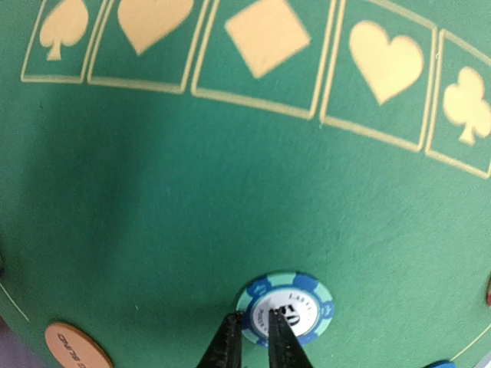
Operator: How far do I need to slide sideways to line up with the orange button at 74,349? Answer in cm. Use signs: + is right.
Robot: -10.4
